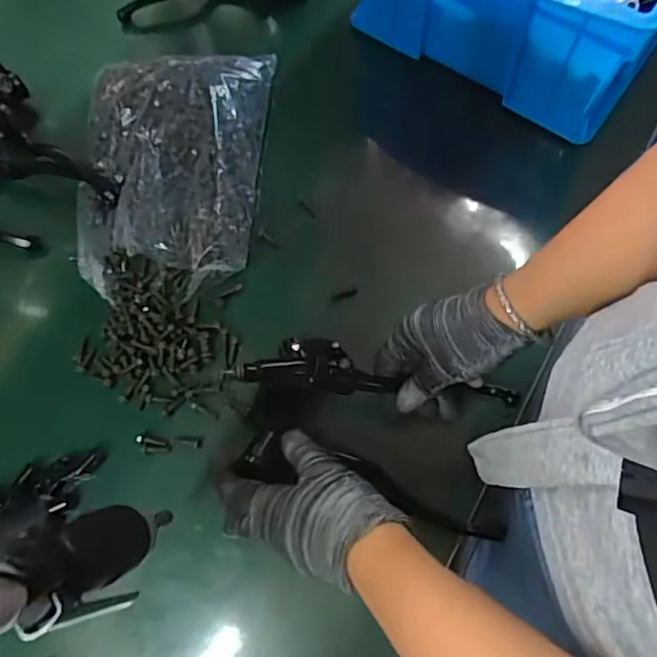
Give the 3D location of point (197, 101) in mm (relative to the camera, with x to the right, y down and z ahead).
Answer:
(-131, -228, 596)

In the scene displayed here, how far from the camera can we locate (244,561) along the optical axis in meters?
0.539

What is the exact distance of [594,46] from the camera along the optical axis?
51.8 centimetres

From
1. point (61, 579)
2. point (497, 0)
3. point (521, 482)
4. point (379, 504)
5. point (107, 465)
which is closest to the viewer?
point (61, 579)

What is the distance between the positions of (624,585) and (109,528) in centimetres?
27.7

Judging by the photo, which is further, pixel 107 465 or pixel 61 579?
pixel 107 465

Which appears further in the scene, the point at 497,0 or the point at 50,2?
the point at 50,2

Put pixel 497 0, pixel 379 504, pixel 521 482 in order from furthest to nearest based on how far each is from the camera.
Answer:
pixel 497 0 → pixel 379 504 → pixel 521 482

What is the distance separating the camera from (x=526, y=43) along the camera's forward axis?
0.549 metres

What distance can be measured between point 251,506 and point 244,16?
1.836 feet

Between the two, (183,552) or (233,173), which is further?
(233,173)

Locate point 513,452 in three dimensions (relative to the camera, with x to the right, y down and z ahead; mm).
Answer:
(111, 75, 358)

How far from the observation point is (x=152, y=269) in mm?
592

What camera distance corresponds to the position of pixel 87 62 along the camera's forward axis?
787mm

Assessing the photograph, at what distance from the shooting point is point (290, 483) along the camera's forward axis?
1.474 feet

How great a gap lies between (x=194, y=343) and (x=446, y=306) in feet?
0.792

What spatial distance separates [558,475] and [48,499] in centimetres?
43.4

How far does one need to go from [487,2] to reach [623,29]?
11.9 cm

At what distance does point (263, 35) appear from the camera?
71.4 centimetres

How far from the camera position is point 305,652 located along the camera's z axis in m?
0.510

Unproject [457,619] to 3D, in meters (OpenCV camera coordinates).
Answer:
(0.072, 0.163, 0.333)

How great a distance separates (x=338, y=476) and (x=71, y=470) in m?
0.263

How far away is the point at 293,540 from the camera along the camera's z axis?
42.6 cm
